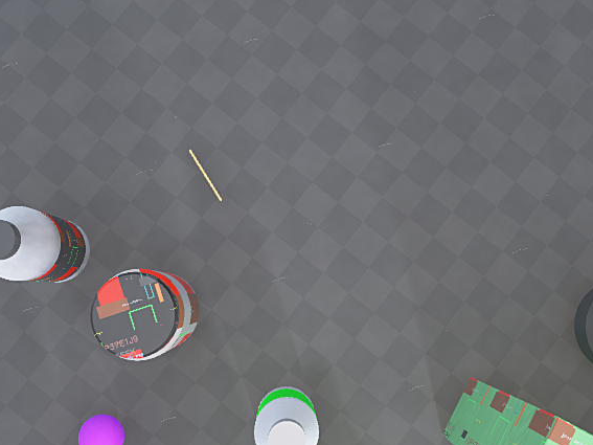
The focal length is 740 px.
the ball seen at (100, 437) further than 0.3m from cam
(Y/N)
Y.
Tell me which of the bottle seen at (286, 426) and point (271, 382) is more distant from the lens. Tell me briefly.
Point (271, 382), by depth.
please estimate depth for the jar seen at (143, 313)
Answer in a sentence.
The camera is 0.570m from the jar seen at (143, 313).
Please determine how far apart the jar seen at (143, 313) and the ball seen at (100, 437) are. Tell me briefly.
Around 0.152m.
